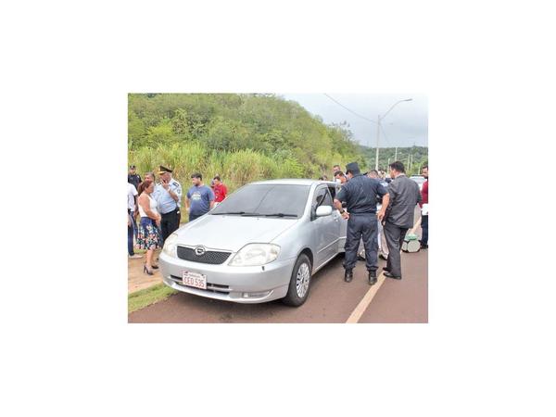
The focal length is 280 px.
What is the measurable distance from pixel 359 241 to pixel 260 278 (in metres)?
1.76

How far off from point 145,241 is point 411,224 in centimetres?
370

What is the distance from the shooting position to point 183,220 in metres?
5.27

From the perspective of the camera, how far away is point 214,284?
2.71 m

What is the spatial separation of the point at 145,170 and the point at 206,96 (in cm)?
166

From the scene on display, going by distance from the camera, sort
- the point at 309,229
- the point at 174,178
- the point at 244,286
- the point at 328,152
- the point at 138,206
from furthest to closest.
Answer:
1. the point at 328,152
2. the point at 174,178
3. the point at 138,206
4. the point at 309,229
5. the point at 244,286

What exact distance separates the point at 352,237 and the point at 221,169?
11.5ft

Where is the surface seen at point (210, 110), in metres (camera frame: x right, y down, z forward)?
(-1.40, -2.04, 5.91)

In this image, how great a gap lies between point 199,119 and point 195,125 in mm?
162

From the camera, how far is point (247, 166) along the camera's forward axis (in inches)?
267

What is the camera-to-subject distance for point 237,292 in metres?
2.68

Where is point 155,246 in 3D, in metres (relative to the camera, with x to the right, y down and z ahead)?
(-1.71, 0.54, 3.96)

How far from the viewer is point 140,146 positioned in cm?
493

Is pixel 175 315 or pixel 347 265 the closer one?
pixel 175 315

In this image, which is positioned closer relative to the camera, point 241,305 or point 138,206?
point 241,305

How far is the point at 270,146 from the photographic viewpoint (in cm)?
790

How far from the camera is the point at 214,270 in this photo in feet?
8.78

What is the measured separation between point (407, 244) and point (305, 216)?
2758 millimetres

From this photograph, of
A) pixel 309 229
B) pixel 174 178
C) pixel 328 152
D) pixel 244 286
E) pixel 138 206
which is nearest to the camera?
pixel 244 286

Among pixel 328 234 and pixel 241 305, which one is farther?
pixel 328 234

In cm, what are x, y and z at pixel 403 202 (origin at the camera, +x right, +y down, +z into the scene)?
(172, -8, 388)

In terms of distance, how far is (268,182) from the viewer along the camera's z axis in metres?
4.05

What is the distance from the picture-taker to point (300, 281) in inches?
121
